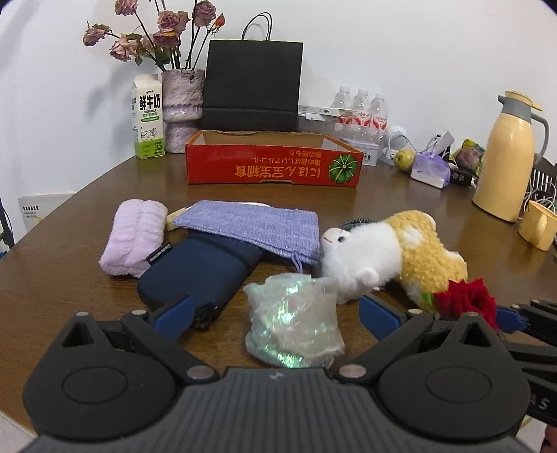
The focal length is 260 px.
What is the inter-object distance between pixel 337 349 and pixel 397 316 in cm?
4.9

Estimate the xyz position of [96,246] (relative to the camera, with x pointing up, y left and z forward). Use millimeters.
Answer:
(-17, 210, 250)

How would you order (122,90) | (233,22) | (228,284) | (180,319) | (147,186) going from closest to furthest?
(180,319) → (228,284) → (147,186) → (233,22) → (122,90)

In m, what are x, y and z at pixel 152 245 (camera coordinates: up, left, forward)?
(-0.011, 0.110, 0.210)

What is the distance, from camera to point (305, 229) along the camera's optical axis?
10.59 inches

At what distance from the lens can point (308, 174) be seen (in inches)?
18.31

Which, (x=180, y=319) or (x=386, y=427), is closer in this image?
(x=386, y=427)

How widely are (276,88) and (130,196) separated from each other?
0.458 meters

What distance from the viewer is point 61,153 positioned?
70.7 centimetres

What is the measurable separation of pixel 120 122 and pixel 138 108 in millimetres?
235

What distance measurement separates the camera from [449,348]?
61 millimetres

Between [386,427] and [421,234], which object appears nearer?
[386,427]

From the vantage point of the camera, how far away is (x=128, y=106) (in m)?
0.679

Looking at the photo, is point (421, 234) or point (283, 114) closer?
point (421, 234)

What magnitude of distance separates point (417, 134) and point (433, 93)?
6.98 inches

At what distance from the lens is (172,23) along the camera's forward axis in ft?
1.366

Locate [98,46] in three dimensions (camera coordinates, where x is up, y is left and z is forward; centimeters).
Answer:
(63.2, 61.0, 54.9)

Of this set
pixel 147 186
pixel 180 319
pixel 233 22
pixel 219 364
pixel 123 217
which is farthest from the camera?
pixel 233 22

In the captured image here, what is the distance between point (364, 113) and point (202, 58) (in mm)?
531

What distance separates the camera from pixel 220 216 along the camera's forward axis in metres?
0.252

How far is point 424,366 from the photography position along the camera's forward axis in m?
0.055

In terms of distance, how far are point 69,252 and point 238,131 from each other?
535 mm

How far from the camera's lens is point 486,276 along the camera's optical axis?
9.93 inches
